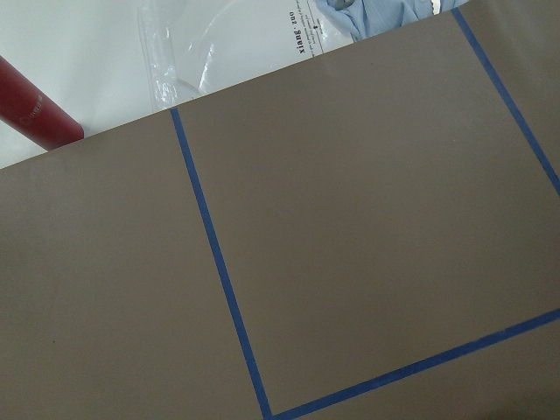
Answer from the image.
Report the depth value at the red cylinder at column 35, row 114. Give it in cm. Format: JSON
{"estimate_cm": 50.5}

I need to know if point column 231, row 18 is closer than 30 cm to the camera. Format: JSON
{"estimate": false}

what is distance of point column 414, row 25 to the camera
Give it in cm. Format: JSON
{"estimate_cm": 55.2}

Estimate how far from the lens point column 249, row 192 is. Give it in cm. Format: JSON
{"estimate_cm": 50.3}

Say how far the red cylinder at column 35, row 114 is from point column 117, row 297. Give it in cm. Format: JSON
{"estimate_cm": 25.2}

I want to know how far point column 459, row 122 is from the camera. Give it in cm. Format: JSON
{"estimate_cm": 50.9}

